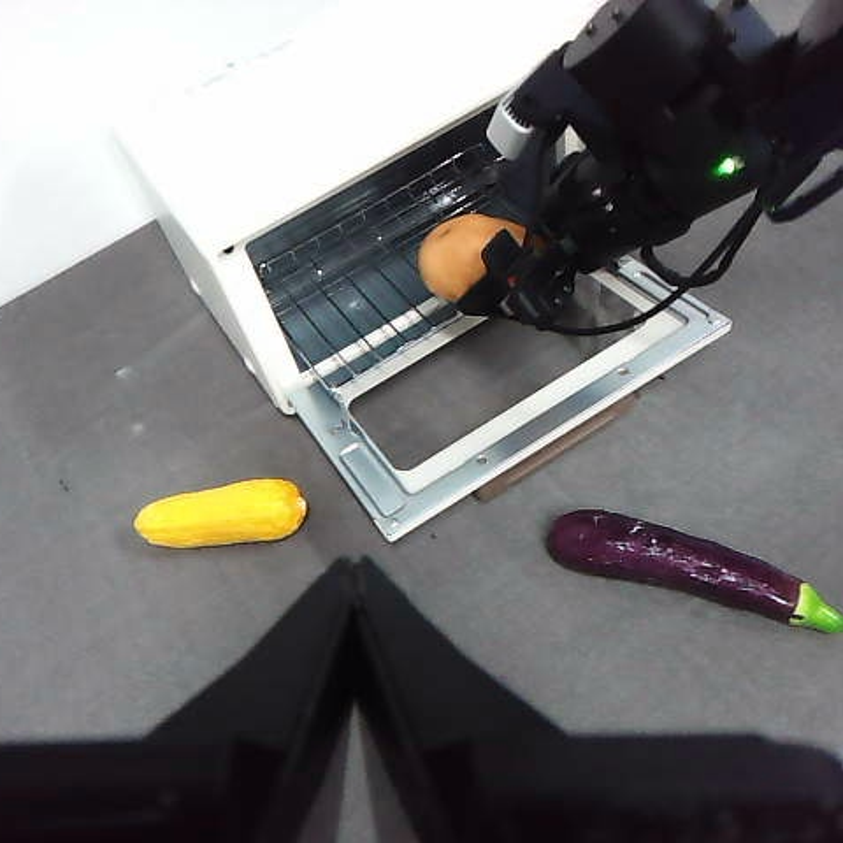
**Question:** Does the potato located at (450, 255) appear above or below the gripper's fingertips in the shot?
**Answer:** above

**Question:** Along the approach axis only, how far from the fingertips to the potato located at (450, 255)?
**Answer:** ~440 mm

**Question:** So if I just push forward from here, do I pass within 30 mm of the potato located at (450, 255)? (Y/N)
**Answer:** N

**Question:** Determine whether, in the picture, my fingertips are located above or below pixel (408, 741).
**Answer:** above

